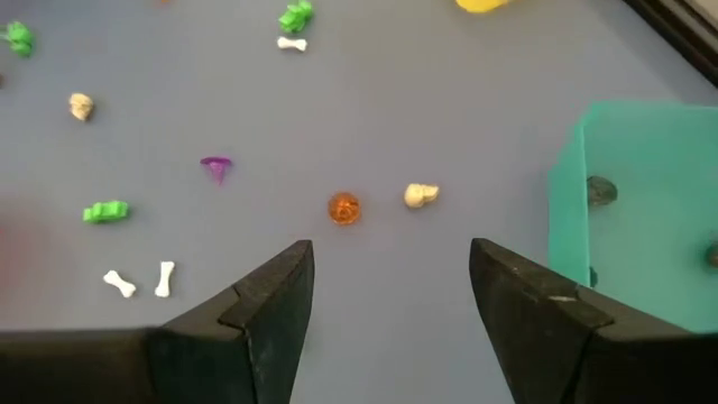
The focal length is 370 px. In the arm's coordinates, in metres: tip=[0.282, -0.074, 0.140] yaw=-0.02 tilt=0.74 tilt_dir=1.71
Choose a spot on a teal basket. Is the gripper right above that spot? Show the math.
Teal basket: pixel (640, 178)
Going straight down, the gripper lands at: (403, 305)
Offset right in the image ≈ 0.165 m
Offset up in the image ≈ 0.081 m
Image right, in the arm's axes = (cos(yaw), sin(yaw)) = (cos(-0.02), sin(-0.02)) = (1.000, -0.020)
Image up, in the arm's axes = (-sin(yaw), cos(yaw)) = (0.020, 1.000)
Move = offset right × image right + offset up × image up = 0.165 × (1.000, -0.020) + 0.081 × (0.020, 1.000) = (0.167, 0.078) m
Target = tip + move = (0.282, -0.074) + (0.167, 0.078) = (0.449, 0.004) m
Length of the move = √(0.167² + 0.078²) = 0.184 m
Lined up (within 0.02 m)? 0.184 ≥ 0.02, so no
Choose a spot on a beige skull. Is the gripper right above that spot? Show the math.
Beige skull: pixel (419, 195)
Going straight down, the gripper lands at: (403, 305)
Offset right in the image ≈ 0.014 m
Offset up in the image ≈ 0.071 m
Image right, in the arm's axes = (cos(yaw), sin(yaw)) = (cos(-0.02), sin(-0.02)) = (1.000, -0.020)
Image up, in the arm's axes = (-sin(yaw), cos(yaw)) = (0.020, 1.000)
Move = offset right × image right + offset up × image up = 0.014 × (1.000, -0.020) + 0.071 × (0.020, 1.000) = (0.015, 0.071) m
Target = tip + move = (0.282, -0.074) + (0.015, 0.071) = (0.297, -0.003) m
Length of the move = √(0.015² + 0.071²) = 0.073 m
Lined up (within 0.02 m)? 0.073 ≥ 0.02, so no
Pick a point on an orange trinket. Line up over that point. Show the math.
Orange trinket: pixel (343, 208)
Going straight down, the gripper lands at: (403, 305)
Offset right in the image ≈ -0.039 m
Offset up in the image ≈ 0.065 m
Image right, in the arm's axes = (cos(yaw), sin(yaw)) = (cos(-0.02), sin(-0.02)) = (1.000, -0.020)
Image up, in the arm's axes = (-sin(yaw), cos(yaw)) = (0.020, 1.000)
Move = offset right × image right + offset up × image up = -0.039 × (1.000, -0.020) + 0.065 × (0.020, 1.000) = (-0.038, 0.066) m
Target = tip + move = (0.282, -0.074) + (-0.038, 0.066) = (0.244, -0.008) m
Length of the move = √((-0.038)² + 0.066²) = 0.076 m
Lined up before the move (within 0.02 m)? 0.076 ≥ 0.02, so no
